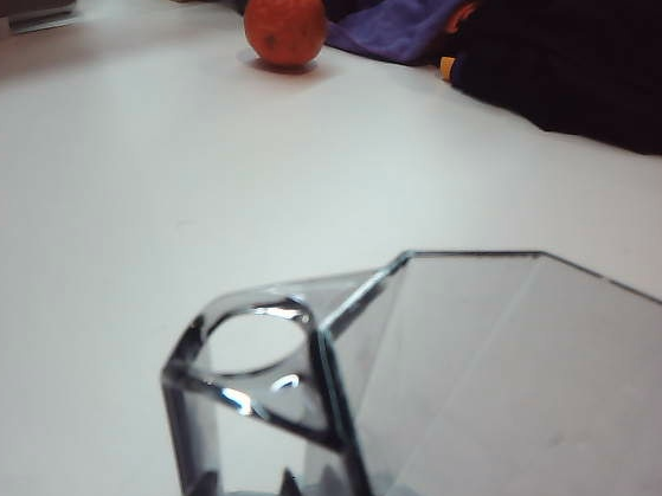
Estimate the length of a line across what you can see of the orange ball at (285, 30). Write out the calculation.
True size ≈ 7.6 cm
Edges: (244, 30), (326, 30)
Size in the image = 326 − 244 = 82 px
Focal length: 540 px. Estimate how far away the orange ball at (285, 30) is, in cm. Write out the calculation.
Distance from the camera = focal length × true size / size in the image = 540 × 7.6 / 82 = 50.0 cm
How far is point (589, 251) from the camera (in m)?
0.318
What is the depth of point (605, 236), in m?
0.333
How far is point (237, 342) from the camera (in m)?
0.229
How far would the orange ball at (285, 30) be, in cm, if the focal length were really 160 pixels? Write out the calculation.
Distance from the camera = focal length × true size / size in the image = 160 × 7.6 / 82 = 14.8 cm
